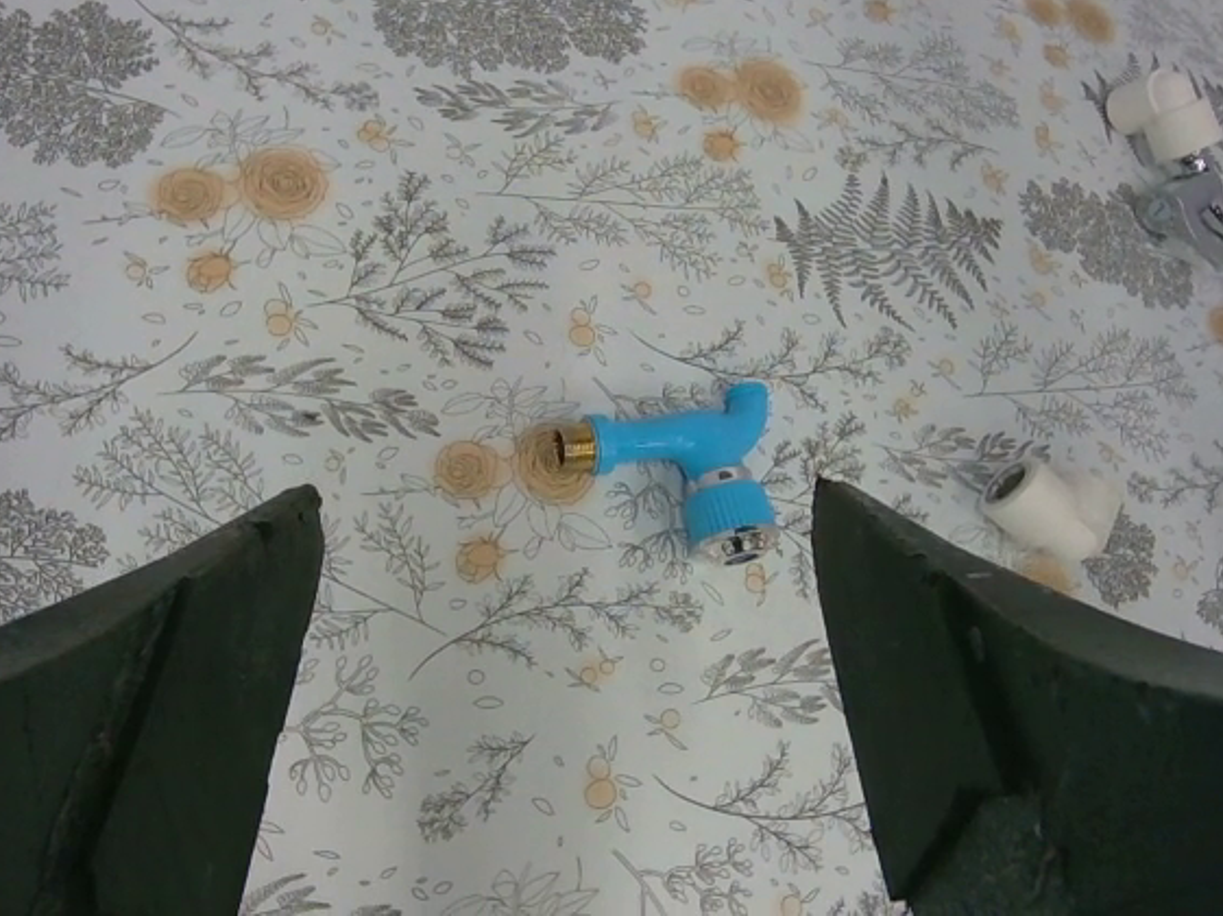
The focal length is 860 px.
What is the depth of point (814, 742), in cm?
37.7
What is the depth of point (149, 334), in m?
0.358
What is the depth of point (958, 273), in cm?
49.1
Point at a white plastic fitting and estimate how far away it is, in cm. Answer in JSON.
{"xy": [1158, 107], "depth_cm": 54.0}
